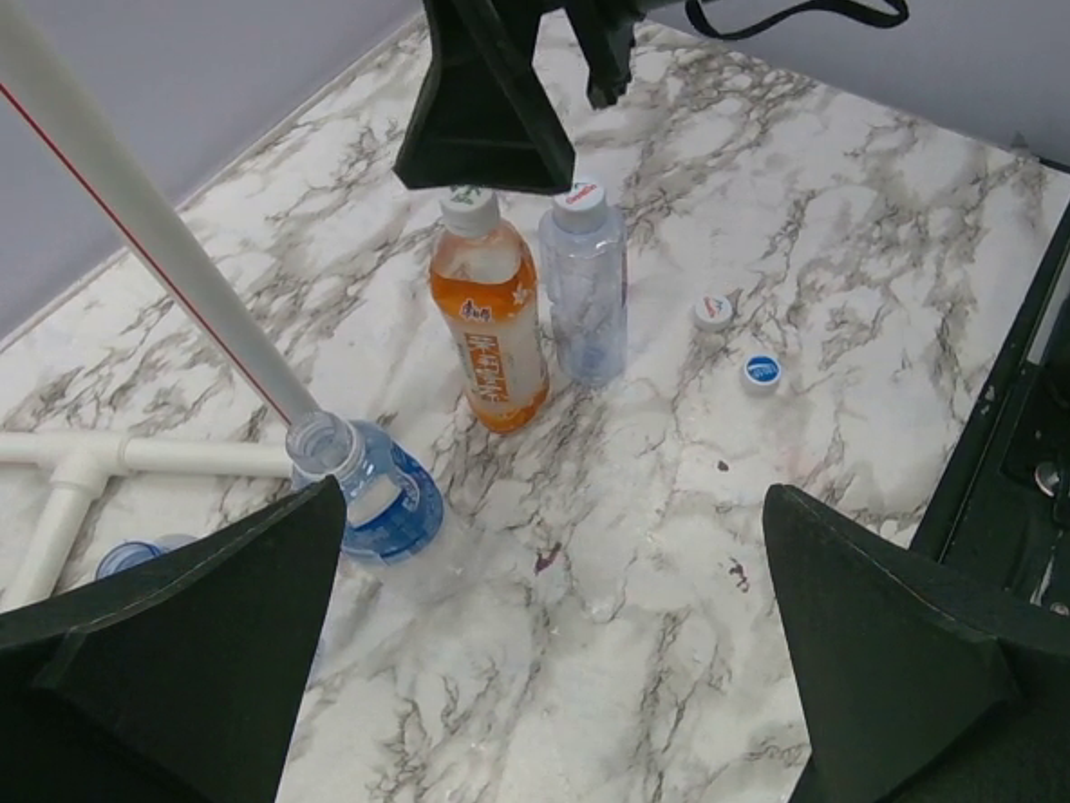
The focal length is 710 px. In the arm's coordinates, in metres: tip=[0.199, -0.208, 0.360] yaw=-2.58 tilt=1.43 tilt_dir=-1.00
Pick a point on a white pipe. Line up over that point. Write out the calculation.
White pipe: at (38, 84)
Going straight down, the gripper lands at: (590, 733)
Offset right in the picture ≈ -0.178 m
Offset up in the picture ≈ 0.155 m
Picture right, in the arm's axes = (cos(yaw), sin(yaw)) = (cos(-2.58), sin(-2.58)) = (-0.846, -0.533)
Picture up, in the arm's axes = (-sin(yaw), cos(yaw)) = (0.533, -0.846)
Move = offset right * picture right + offset up * picture up = -0.178 * (-0.846, -0.533) + 0.155 * (0.533, -0.846) = (0.233, -0.036) m
Goal = tip + move = (0.199, -0.208) + (0.233, -0.036) = (0.432, -0.244) m
Length of the move = sqrt(0.233^2 + (-0.036)^2) = 0.236 m
Lined up before moving (within 0.02 m)? 0.236 >= 0.02, so no
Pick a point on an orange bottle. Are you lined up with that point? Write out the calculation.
Orange bottle: at (483, 279)
Going straight down, the gripper lands at: (590, 733)
Offset right in the picture ≈ -0.056 m
Offset up in the picture ≈ 0.212 m
Picture right, in the arm's axes = (cos(yaw), sin(yaw)) = (cos(-2.58), sin(-2.58)) = (-0.846, -0.533)
Picture up, in the arm's axes = (-sin(yaw), cos(yaw)) = (0.533, -0.846)
Move = offset right * picture right + offset up * picture up = -0.056 * (-0.846, -0.533) + 0.212 * (0.533, -0.846) = (0.160, -0.150) m
Goal = tip + move = (0.199, -0.208) + (0.160, -0.150) = (0.359, -0.358) m
Length of the move = sqrt(0.160^2 + (-0.150)^2) = 0.219 m
Lined up (within 0.02 m)? 0.219 >= 0.02, so no
